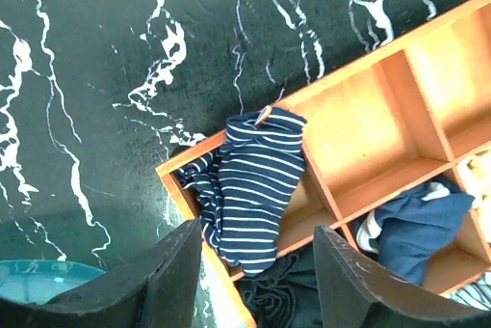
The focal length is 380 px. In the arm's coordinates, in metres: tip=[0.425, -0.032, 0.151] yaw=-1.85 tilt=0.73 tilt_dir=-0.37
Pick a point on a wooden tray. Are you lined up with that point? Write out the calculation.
Wooden tray: pixel (481, 74)
Where the gripper would land if lowered vertically: (249, 192)
Offset right in the picture ≈ 0.180 m
Offset up in the picture ≈ 0.081 m
Picture right, in the arm's axes = (cos(yaw), sin(yaw)) = (cos(-1.85), sin(-1.85)) = (-0.276, -0.961)
Picture up, in the arm's axes = (-sin(yaw), cos(yaw)) = (0.961, -0.276)
Move = offset right × picture right + offset up × picture up = 0.180 × (-0.276, -0.961) + 0.081 × (0.961, -0.276) = (0.028, -0.195) m
Goal = tip + move = (0.425, -0.032) + (0.028, -0.195) = (0.453, -0.227) m
Distance to move = √(0.028² + (-0.195)²) = 0.197 m
Lined up (within 0.02 m)? 0.197 ≥ 0.02, so no
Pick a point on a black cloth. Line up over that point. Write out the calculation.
Black cloth: pixel (280, 296)
Where the gripper would land if lowered vertically: (249, 192)
Offset right in the picture ≈ 0.021 m
Offset up in the picture ≈ -0.072 m
Picture right, in the arm's axes = (cos(yaw), sin(yaw)) = (cos(-1.85), sin(-1.85)) = (-0.276, -0.961)
Picture up, in the arm's axes = (-sin(yaw), cos(yaw)) = (0.961, -0.276)
Move = offset right × picture right + offset up × picture up = 0.021 × (-0.276, -0.961) + (-0.072) × (0.961, -0.276) = (-0.075, 0.000) m
Goal = tip + move = (0.425, -0.032) + (-0.075, 0.000) = (0.350, -0.032) m
Distance to move = √((-0.075)² + 0.000²) = 0.075 m
Lined up to begin with (within 0.02 m)? 0.075 ≥ 0.02, so no
